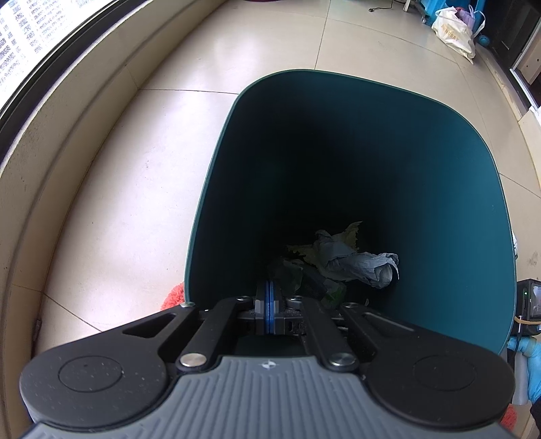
[INFO] nearer of the spot at pixel (441, 134) and the spot at pixel (419, 223): the spot at pixel (441, 134)
[INFO] the spot at pixel (144, 279) camera depth: 377 millimeters
[INFO] distance camera to the spot at pixel (439, 226): 222 millimeters
[INFO] true distance the spot at pixel (317, 276) to the spot at pixel (419, 223): 163 millimeters
[INFO] more distant of the spot at pixel (368, 150) / the spot at pixel (317, 276): the spot at pixel (317, 276)
